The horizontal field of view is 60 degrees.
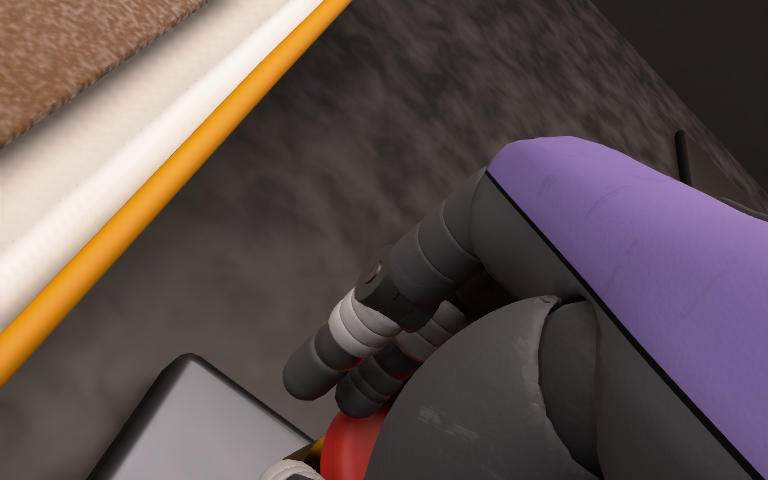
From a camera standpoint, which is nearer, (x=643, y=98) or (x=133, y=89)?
(x=133, y=89)

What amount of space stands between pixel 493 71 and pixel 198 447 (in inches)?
21.87

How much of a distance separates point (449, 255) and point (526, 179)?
0.034 meters

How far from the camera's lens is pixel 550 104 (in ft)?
2.538

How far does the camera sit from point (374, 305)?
155 millimetres

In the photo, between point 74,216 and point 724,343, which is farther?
point 74,216

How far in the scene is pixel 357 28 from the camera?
57.3 cm

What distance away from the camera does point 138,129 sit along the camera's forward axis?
35.2 centimetres

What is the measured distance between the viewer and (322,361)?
169mm

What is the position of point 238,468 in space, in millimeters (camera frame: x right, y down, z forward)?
(-59, 92, 270)

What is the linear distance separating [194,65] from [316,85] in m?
0.108

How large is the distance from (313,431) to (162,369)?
83 mm

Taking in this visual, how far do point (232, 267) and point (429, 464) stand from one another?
0.927 feet

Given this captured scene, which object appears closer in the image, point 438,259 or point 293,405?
point 438,259

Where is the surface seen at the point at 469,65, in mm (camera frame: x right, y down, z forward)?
(87, -178, 683)

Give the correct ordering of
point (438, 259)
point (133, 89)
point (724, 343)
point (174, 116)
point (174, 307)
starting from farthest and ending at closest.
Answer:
point (133, 89)
point (174, 307)
point (174, 116)
point (438, 259)
point (724, 343)

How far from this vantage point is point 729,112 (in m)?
1.398

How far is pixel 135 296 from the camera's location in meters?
0.311

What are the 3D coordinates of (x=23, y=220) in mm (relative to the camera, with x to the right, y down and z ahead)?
(-154, -8, 287)

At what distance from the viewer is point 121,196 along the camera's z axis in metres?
0.213

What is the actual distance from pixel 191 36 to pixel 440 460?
1.269 ft

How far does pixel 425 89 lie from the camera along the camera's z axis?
59.7cm

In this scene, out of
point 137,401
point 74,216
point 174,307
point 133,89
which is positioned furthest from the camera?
point 133,89
